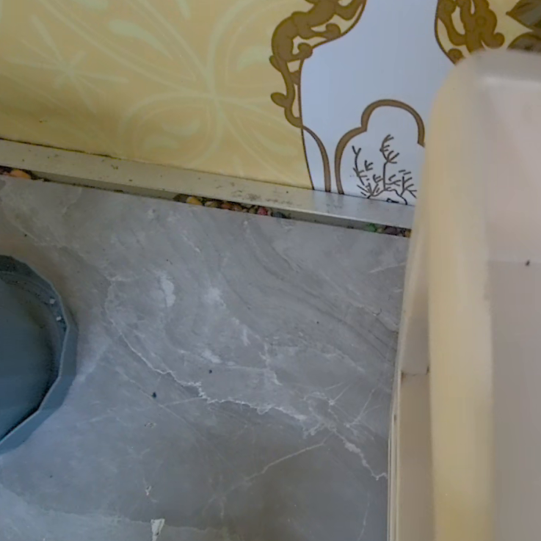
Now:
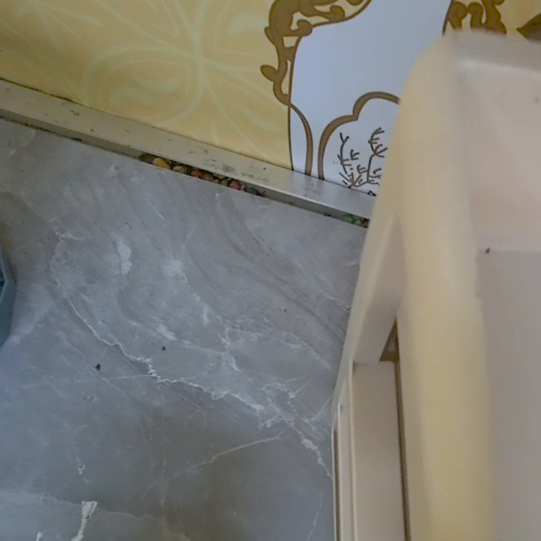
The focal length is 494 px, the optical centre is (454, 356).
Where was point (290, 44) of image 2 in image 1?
[294, 68]
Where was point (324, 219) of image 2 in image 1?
[347, 231]
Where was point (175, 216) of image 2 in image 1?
[209, 247]
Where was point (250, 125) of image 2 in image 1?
[269, 152]
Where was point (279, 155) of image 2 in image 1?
[299, 176]
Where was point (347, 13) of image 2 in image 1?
[342, 29]
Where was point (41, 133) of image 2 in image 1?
[87, 190]
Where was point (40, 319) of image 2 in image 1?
[101, 357]
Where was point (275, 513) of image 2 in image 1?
[326, 516]
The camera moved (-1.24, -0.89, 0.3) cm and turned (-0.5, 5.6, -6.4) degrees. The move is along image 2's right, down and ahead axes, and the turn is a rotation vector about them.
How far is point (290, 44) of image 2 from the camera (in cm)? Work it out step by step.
Same point in image 1: (294, 68)
Lens distortion: small, but non-square pixels can throw off triangulation
Depth ≈ 29.2 cm
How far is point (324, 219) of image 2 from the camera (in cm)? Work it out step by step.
Same point in image 1: (347, 231)
Lens distortion: small, but non-square pixels can throw off triangulation
Depth ≈ 37.6 cm
